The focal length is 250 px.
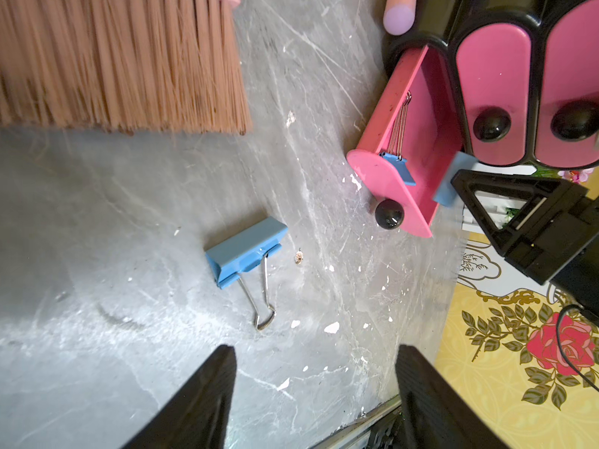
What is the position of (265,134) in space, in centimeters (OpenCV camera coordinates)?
(-2.2, -5.8, 17.0)

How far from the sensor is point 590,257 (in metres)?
0.16

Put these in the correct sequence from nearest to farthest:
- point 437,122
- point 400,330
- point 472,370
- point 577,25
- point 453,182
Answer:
point 577,25 → point 453,182 → point 437,122 → point 400,330 → point 472,370

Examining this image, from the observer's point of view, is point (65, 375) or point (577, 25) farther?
point (577, 25)

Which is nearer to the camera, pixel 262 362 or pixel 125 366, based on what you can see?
pixel 125 366

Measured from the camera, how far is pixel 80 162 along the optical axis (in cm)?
11.1

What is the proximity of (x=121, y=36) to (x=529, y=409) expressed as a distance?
0.90 meters

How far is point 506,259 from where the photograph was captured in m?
0.19

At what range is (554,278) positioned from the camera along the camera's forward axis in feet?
0.60

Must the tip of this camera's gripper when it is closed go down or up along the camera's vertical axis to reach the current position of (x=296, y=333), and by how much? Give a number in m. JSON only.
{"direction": "down", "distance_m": 0.045}

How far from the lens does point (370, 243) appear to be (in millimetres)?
296

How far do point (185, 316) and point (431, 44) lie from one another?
0.27m

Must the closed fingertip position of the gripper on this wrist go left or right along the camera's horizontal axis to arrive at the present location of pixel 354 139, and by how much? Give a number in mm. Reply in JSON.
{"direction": "right", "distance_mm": 49}

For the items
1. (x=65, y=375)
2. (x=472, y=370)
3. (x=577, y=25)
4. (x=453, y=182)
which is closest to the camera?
(x=65, y=375)

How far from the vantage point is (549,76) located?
0.591ft

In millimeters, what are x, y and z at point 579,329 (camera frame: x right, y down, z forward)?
(638, 225, 541)

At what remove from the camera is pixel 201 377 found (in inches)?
3.24

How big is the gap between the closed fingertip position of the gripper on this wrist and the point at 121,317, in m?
0.10

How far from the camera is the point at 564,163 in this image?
248mm

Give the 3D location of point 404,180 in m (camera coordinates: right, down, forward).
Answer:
(0.114, -0.044, 0.262)

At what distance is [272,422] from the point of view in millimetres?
233

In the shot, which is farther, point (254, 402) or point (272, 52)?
point (254, 402)

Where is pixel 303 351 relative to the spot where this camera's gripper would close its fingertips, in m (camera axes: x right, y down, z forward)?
(0.000, 0.066, 0.149)

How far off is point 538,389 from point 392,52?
77.1 centimetres

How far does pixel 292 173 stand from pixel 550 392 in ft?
2.58

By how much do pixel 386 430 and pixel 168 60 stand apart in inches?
21.58

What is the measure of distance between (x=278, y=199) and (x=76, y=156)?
11.1 cm
